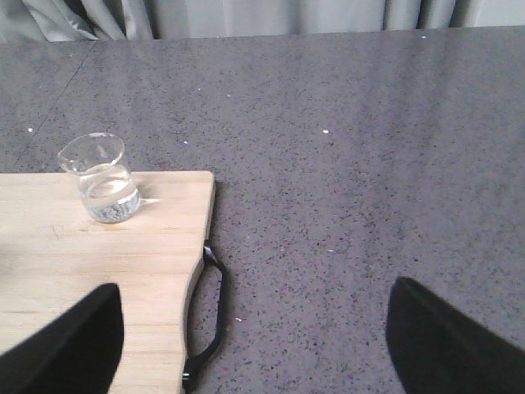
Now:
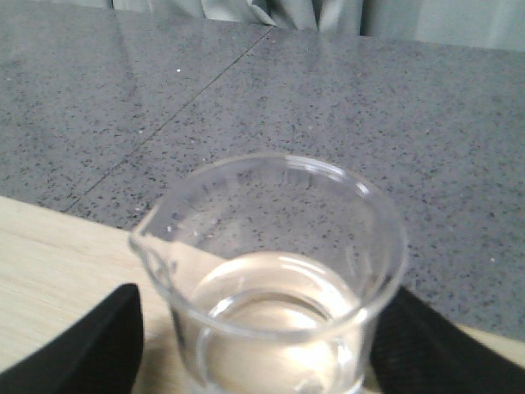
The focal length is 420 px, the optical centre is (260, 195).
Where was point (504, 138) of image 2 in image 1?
[218, 95]
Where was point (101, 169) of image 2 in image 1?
[16, 154]
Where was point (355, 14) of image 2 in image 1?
[145, 26]
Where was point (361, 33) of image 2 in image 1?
[154, 38]
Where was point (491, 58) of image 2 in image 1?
[226, 44]
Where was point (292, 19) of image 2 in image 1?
[108, 34]
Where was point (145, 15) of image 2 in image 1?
[2, 46]
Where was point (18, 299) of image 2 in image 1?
[8, 203]
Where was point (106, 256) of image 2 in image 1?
[37, 183]
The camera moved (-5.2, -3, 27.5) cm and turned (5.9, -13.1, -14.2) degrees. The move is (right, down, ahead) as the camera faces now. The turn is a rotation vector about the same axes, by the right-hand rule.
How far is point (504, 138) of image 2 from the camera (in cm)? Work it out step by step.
In image 1: (218, 95)
Lens distortion: small
With the camera's turn undone = (218, 95) rotated by (-5.9, 13.1, 14.2) degrees = (334, 144)
Disparity in x = 334 - 504 = -170 px
Pixels from centre = 334 - 260 = 74 px
Depth = (focal length * move right - pixels from centre * move ahead) / disparity = (420 * (-5.2) - 74 * 27.5) / (-170) = (-2184 - 2035) / (-170) = -4219 / (-170) = 24.8 cm
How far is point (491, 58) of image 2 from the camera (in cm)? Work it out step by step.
In image 1: (226, 44)
Lens distortion: small
With the camera's turn undone = (226, 44) rotated by (-5.9, 13.1, 14.2) degrees = (354, 97)
Disparity in x = 354 - 491 = -137 px
Pixels from centre = 354 - 260 = 94 px
Depth = (focal length * move right - pixels from centre * move ahead) / disparity = (420 * (-5.2) - 94 * 27.5) / (-137) = (-2184 - 2585) / (-137) = -4769 / (-137) = 34.8 cm
